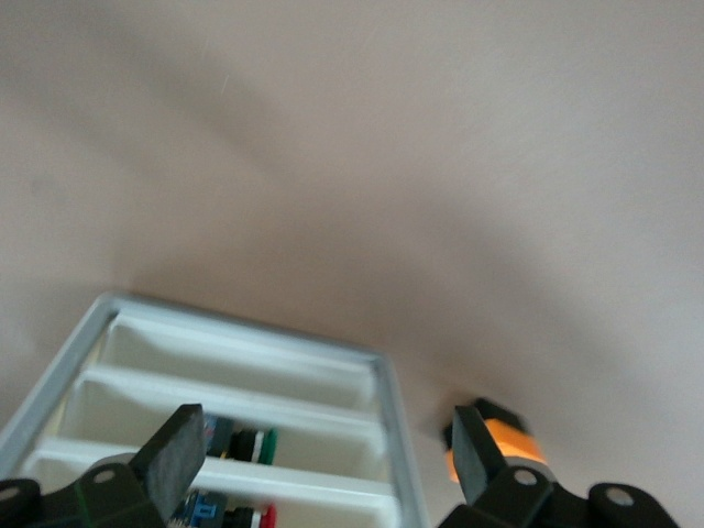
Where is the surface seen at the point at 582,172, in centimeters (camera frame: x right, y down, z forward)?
(19.3, -8.2, 36.0)

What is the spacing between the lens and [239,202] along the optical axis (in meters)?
0.358

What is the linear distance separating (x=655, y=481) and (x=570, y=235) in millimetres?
466

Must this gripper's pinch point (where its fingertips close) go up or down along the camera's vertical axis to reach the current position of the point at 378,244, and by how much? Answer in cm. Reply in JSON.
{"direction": "up", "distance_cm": 8.4}

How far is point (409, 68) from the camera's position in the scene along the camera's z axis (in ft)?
1.022

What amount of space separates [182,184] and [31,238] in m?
0.145

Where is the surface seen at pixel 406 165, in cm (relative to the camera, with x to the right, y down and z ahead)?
(4.2, -8.5, 34.9)

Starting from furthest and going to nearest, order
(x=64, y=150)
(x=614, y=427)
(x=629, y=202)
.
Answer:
(x=614, y=427), (x=629, y=202), (x=64, y=150)

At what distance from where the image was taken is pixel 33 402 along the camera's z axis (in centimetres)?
28.2

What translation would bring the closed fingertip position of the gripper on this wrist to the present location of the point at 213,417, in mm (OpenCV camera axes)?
(-110, 64, 197)

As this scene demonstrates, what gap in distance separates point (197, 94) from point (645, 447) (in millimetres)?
676

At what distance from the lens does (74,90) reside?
0.307 m

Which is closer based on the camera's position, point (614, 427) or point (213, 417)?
point (213, 417)

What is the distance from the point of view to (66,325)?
1.357 feet

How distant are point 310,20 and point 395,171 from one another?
0.126 metres

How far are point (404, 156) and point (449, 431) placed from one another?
346 mm

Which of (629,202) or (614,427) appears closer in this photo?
(629,202)

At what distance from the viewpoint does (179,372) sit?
412 millimetres

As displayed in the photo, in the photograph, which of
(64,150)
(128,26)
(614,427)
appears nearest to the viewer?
(128,26)

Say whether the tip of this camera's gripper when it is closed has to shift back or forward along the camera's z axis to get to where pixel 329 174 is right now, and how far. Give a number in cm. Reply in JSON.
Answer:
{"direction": "forward", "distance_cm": 18.6}

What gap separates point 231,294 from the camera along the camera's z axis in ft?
1.330

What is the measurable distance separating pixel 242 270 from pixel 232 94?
15.3cm

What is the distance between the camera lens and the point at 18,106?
31.0 cm

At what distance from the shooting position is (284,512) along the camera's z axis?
0.318m

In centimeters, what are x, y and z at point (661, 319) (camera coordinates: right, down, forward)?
(32.7, 5.4, 45.2)

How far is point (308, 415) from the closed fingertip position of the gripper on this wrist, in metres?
0.213

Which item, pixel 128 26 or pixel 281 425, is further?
pixel 281 425
